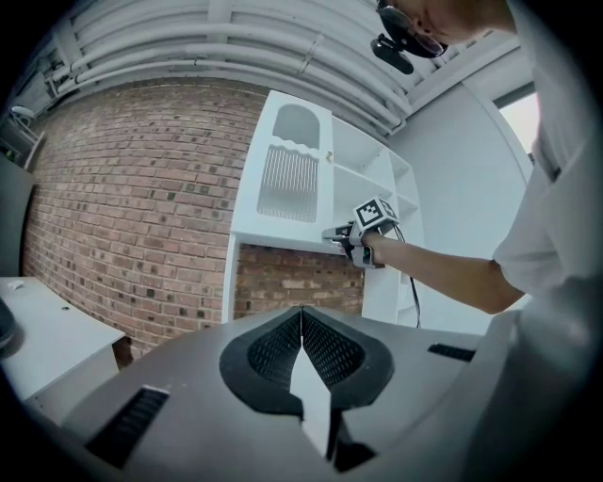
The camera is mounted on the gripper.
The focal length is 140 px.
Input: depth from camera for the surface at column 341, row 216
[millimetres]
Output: 789
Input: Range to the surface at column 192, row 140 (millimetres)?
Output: 594
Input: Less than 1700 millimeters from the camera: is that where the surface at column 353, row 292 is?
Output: yes
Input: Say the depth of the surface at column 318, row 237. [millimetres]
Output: 425
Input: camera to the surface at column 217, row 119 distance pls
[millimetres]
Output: 657
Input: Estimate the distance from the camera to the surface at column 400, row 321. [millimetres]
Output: 721
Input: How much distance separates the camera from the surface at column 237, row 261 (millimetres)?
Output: 625
